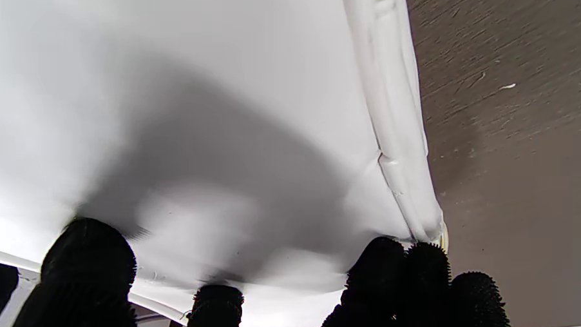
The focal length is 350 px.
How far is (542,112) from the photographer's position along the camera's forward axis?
0.130 metres

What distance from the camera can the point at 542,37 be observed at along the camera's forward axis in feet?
0.367

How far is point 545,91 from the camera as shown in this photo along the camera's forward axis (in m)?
0.124

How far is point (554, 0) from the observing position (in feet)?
0.344

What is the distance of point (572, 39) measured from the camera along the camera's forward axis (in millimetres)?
111

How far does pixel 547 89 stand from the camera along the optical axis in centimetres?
12.3
